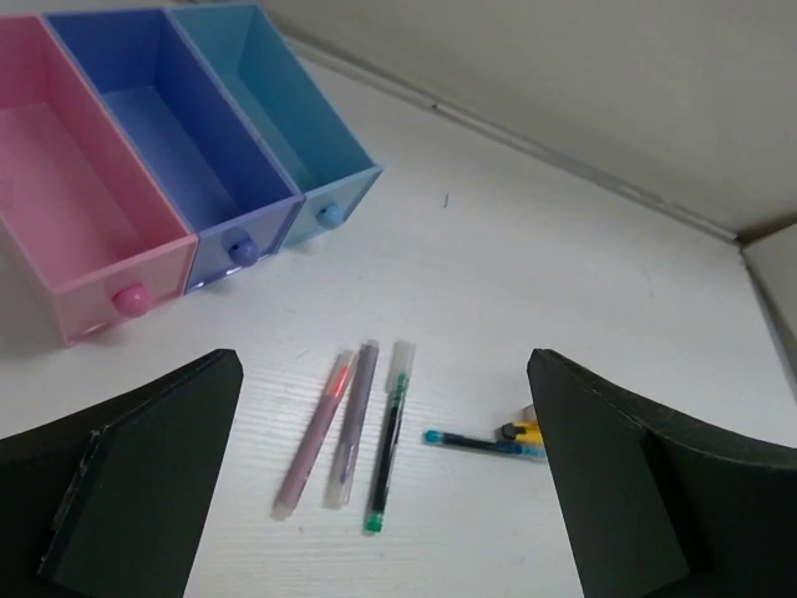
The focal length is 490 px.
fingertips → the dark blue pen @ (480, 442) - 25.4 centimeters
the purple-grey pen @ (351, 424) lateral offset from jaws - 2.9 centimeters left
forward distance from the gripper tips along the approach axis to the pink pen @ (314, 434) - 5.6 centimeters
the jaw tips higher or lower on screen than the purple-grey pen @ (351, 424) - higher
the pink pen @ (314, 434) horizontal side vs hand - left
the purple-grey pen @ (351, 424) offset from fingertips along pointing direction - 6.8 centimeters
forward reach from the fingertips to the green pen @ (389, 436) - 6.5 centimeters
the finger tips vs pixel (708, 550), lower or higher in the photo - higher
